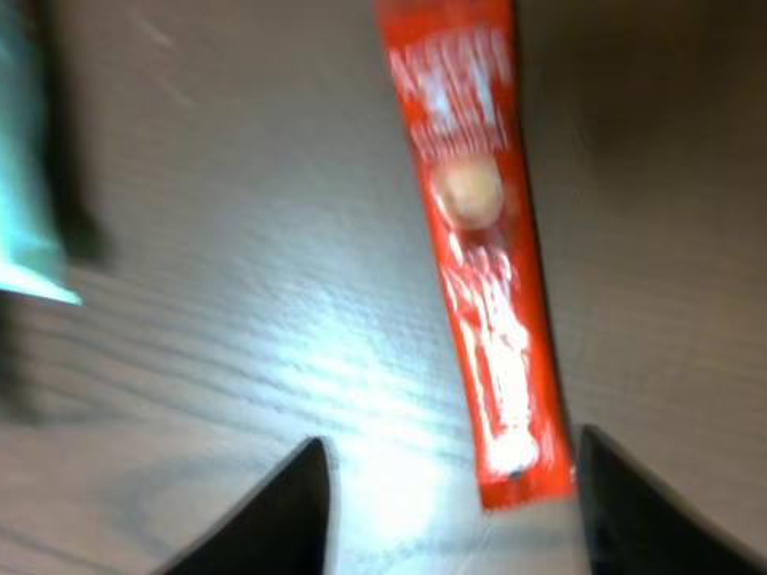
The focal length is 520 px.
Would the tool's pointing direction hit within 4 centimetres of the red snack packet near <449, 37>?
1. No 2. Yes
1
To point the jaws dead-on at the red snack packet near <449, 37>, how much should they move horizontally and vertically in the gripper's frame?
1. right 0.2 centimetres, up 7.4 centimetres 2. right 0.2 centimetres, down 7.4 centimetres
1
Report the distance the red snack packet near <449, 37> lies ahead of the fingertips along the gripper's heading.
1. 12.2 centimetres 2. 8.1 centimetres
2
